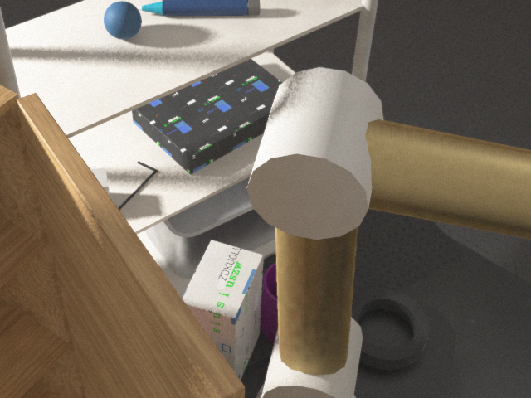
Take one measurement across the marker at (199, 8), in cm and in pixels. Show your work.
Actual size ≈ 13.2 cm
Edges: (138, 8), (259, 8)
Size in the image = 259 - 138 = 121 px
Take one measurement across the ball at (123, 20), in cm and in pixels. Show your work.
Actual size ≈ 3.8 cm
Edges: (109, 6), (136, 33)
Size in the image = sqrt((136 - 109)^2 + (33 - 6)^2) = 38 px
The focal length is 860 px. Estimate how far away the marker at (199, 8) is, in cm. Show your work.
Depth = focal length * actual size / size in the image = 860 * 13.2 / 121 = 93.8 cm
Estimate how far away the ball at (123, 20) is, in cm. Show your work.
Depth = focal length * actual size / size in the image = 860 * 3.8 / 38 = 86.0 cm
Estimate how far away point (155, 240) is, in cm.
118.1
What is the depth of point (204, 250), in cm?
113.3
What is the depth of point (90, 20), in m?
0.938
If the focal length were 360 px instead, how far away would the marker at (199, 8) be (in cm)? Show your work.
Depth = focal length * actual size / size in the image = 360 * 13.2 / 121 = 39.3 cm
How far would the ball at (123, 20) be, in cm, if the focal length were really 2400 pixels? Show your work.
Depth = focal length * actual size / size in the image = 2400 * 3.8 / 38 = 240.0 cm
